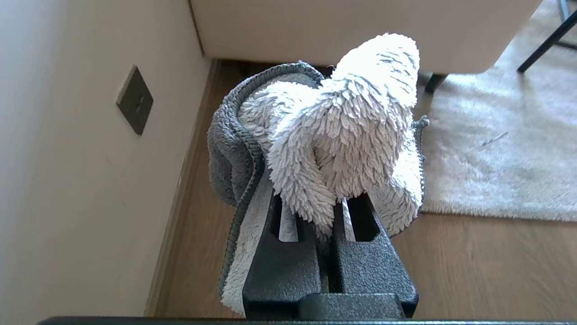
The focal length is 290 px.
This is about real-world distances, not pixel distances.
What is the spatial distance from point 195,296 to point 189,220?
0.184 metres

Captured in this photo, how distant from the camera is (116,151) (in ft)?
1.438

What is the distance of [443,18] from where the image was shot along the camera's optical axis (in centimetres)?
71.0

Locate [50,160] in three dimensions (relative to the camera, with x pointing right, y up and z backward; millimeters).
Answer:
(-255, 6, -316)

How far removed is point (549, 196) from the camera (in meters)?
0.823

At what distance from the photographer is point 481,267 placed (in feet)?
2.379

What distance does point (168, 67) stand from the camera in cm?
61.2

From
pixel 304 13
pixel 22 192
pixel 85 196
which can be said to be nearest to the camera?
pixel 22 192

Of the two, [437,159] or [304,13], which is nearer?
[304,13]

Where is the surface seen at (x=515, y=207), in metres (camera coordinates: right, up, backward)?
(0.625, -0.113, -0.803)

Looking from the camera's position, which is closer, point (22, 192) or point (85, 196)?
point (22, 192)

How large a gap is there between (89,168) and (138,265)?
239mm

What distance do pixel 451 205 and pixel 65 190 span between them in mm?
841

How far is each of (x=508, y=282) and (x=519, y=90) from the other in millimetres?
699

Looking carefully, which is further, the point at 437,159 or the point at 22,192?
the point at 437,159

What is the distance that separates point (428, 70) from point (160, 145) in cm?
74.6

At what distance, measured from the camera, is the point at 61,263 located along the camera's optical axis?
1.123ft

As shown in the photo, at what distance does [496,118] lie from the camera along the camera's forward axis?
37.87 inches

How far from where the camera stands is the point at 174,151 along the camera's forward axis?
2.208ft

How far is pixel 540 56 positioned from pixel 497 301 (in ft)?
2.843

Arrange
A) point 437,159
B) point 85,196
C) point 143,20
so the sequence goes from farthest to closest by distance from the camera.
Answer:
point 437,159, point 143,20, point 85,196

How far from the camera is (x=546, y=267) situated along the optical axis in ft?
2.392

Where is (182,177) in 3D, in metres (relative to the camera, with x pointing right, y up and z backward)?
(-0.259, -0.028, -0.723)
